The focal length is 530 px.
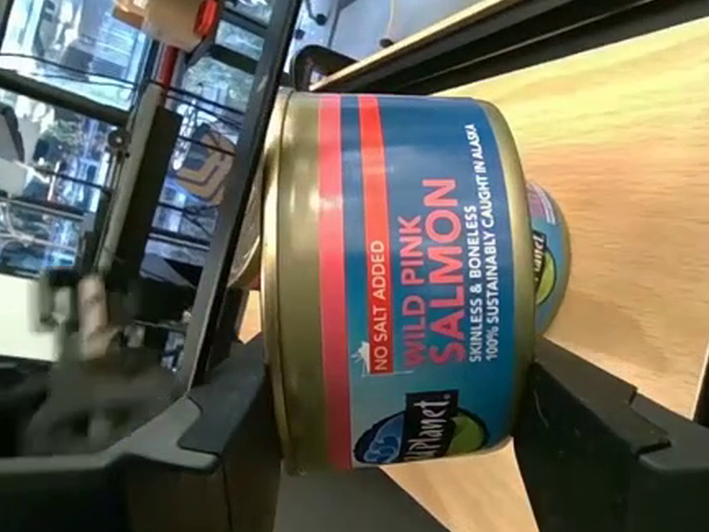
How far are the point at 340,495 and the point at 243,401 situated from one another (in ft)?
1.080

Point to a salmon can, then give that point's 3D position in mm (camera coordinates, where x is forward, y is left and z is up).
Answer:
(389,276), at (82, -5, -2)

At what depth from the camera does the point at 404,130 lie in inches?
3.59

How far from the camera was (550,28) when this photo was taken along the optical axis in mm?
284

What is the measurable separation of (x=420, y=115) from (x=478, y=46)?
26.8cm

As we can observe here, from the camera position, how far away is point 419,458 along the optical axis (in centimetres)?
9.6

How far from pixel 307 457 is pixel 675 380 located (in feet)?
0.387

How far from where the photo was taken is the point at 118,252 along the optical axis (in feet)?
2.975

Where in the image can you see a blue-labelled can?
(550, 260)

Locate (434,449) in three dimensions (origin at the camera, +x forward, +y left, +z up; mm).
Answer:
(94, -14, -32)

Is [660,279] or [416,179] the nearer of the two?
[416,179]

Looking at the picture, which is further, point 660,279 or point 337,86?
point 337,86

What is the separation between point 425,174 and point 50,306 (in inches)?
10.97

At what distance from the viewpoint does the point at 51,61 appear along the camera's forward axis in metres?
2.882

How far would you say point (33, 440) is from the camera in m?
0.276

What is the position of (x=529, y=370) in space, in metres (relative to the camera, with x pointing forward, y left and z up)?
(0.088, -0.029, -0.017)

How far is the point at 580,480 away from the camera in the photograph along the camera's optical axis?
73 mm

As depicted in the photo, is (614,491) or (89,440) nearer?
(614,491)

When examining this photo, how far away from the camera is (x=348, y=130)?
0.296ft
